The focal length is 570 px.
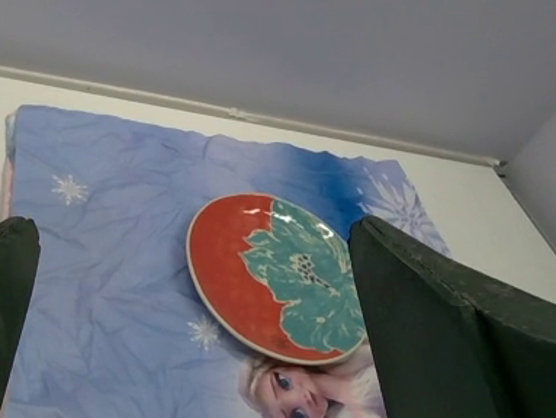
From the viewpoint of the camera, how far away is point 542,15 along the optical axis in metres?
0.843

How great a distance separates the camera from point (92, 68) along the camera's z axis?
2.362 feet

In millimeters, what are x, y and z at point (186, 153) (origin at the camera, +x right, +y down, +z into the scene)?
(-113, -69, 690)

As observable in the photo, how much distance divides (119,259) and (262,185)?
23.0 centimetres

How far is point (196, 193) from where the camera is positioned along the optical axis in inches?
25.57

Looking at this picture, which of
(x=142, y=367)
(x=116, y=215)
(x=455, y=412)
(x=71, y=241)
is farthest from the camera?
(x=116, y=215)

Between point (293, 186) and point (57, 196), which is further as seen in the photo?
point (293, 186)

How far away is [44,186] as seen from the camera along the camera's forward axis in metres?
0.558

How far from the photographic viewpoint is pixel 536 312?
0.088m

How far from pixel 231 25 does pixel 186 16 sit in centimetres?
6.2

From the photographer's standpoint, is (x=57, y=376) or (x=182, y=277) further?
(x=182, y=277)

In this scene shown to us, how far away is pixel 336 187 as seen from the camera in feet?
2.542

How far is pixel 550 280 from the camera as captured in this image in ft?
2.848

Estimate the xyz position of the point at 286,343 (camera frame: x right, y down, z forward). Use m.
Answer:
(0.007, 0.127, 0.557)

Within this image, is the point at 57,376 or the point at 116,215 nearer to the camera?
the point at 57,376

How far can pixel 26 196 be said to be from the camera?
539 millimetres

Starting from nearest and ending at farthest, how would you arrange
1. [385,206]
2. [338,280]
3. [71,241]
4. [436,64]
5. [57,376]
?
1. [57,376]
2. [71,241]
3. [338,280]
4. [385,206]
5. [436,64]

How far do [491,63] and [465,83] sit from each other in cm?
4.7

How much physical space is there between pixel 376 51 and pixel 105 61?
383 millimetres

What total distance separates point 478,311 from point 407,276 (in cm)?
2.6

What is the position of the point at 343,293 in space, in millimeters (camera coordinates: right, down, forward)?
(69, 91, 637)

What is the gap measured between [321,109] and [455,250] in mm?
279

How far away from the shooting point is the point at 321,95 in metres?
0.856
